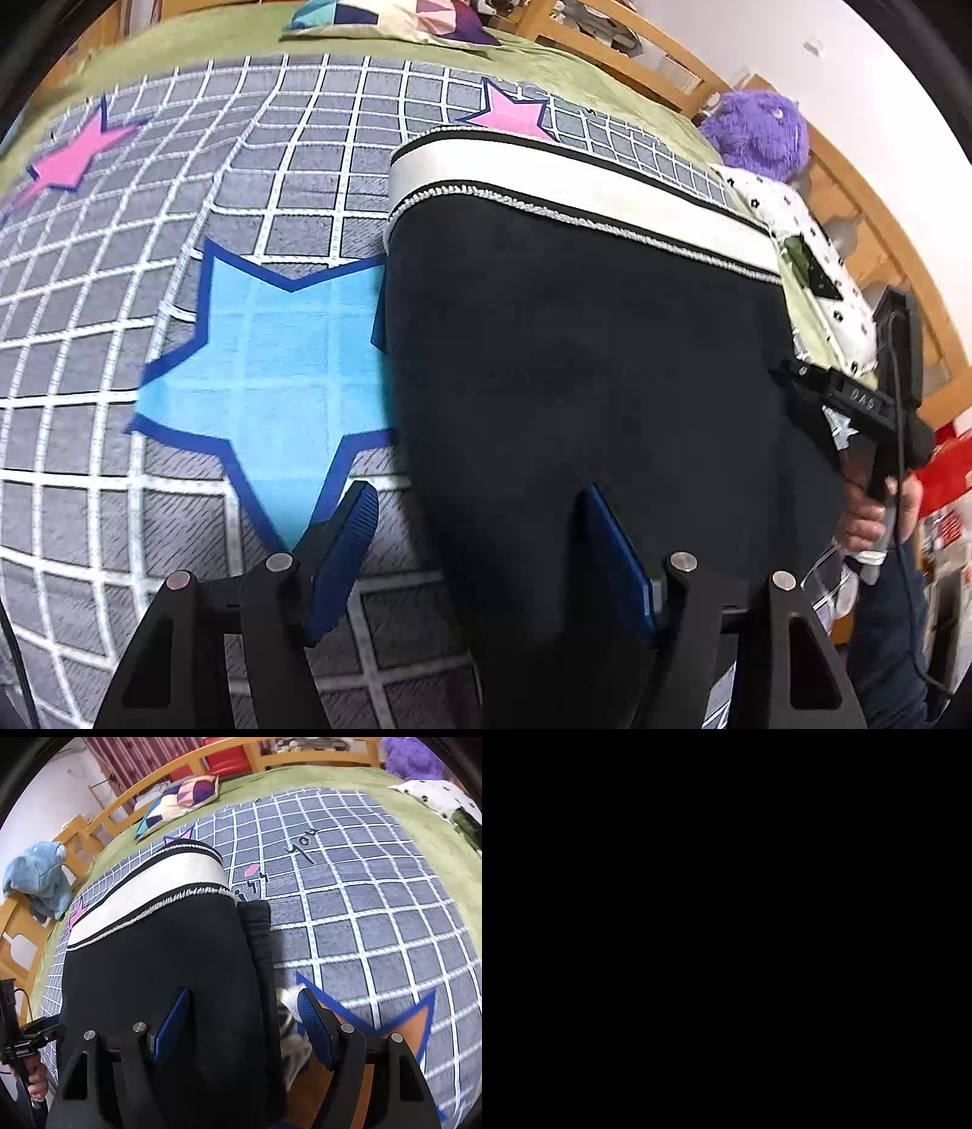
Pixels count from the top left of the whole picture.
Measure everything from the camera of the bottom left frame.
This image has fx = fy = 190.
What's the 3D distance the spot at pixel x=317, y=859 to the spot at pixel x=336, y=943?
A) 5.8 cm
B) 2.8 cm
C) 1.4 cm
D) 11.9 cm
D) 11.9 cm
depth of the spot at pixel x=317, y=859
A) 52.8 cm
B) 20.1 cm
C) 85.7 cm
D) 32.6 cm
B) 20.1 cm
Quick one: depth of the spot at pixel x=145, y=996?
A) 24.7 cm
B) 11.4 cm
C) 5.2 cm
B) 11.4 cm
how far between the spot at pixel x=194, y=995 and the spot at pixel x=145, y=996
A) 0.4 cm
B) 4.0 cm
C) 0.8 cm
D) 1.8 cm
B) 4.0 cm
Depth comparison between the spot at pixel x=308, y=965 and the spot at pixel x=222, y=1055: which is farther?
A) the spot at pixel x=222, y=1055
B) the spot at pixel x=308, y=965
B) the spot at pixel x=308, y=965
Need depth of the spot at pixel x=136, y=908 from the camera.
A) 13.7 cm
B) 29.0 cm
A) 13.7 cm
